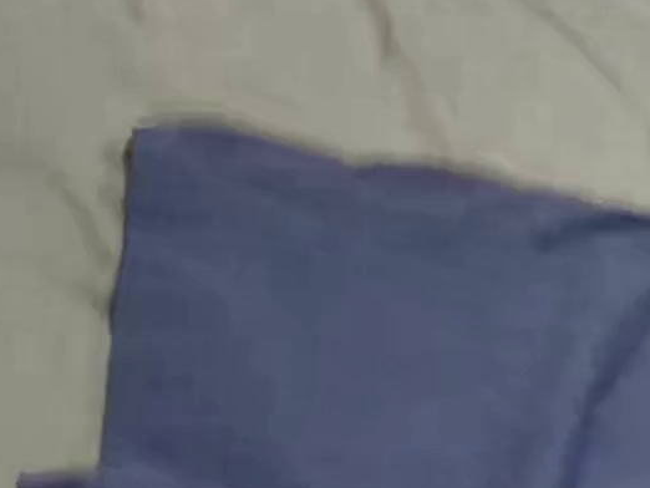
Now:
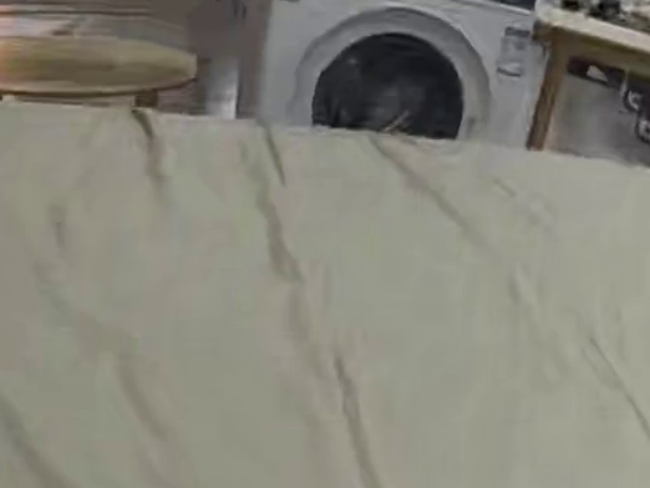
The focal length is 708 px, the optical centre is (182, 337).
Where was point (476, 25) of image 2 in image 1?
out of view
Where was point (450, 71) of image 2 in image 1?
out of view
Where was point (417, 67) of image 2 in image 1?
out of view
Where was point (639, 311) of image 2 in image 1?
out of view
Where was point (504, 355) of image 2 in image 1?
out of view
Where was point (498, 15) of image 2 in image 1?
out of view
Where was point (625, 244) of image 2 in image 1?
out of view
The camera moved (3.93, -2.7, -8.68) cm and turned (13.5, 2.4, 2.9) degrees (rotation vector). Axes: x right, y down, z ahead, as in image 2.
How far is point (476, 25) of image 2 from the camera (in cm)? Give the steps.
In image 1: out of view, so can't triangulate
Estimated depth ≈ 135.8 cm
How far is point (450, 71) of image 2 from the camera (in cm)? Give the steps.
In image 1: out of view, so can't triangulate
Estimated depth ≈ 143.6 cm
